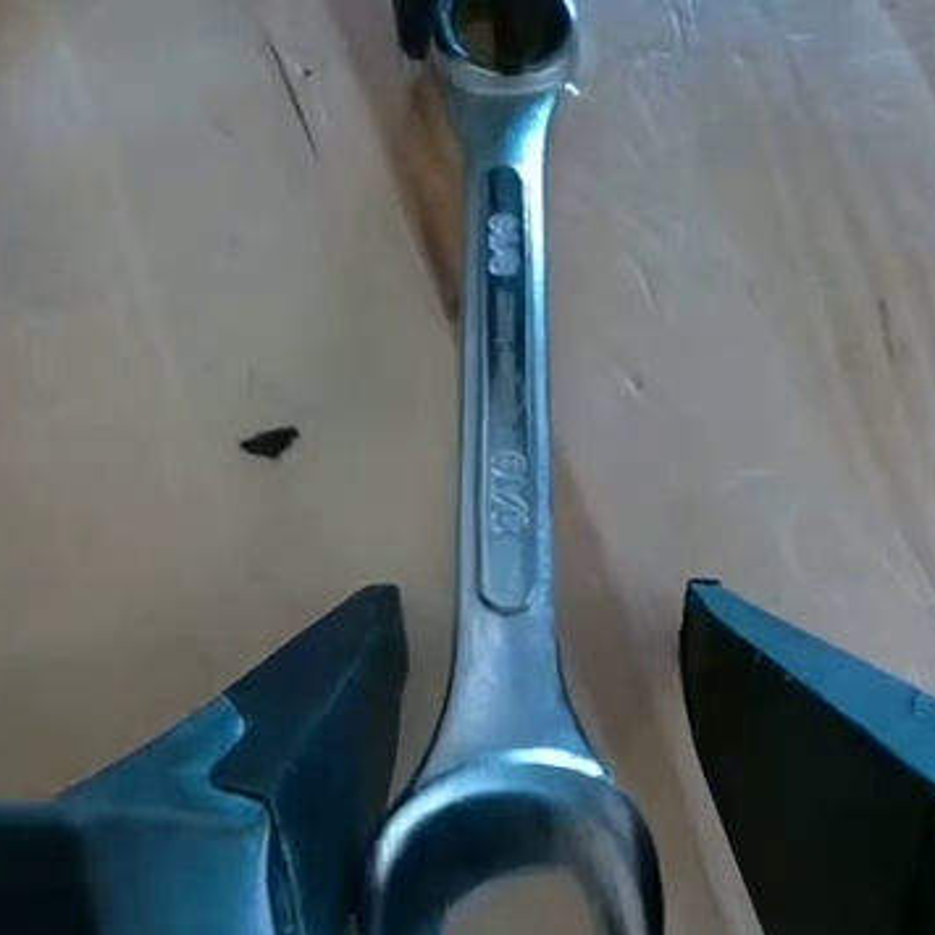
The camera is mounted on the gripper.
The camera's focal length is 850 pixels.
Q1. How should I move — left/right, up/down — so the gripper aims at the silver wrench near column 516, row 804 in inches? Format: JSON Count right and up as positive.
A1. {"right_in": -0.2, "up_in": -0.4}

